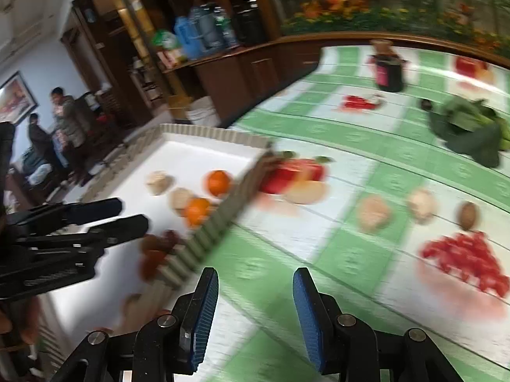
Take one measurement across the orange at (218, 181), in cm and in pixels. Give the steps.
Real size ≈ 2.8 cm
Endpoints: (207, 188), (230, 176)
Size in pixels = √((230 − 207)² + (188 − 176)²) = 26 px
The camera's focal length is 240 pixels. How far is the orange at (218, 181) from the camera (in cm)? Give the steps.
Distance = focal length × real size / size in pixels = 240 × 2.8 / 26 = 25.8 cm
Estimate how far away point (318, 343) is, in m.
0.071
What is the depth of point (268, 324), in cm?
16.1
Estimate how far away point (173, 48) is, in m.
1.430
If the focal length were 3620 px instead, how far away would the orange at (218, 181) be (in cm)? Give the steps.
Distance = focal length × real size / size in pixels = 3620 × 2.8 / 26 = 389.8 cm
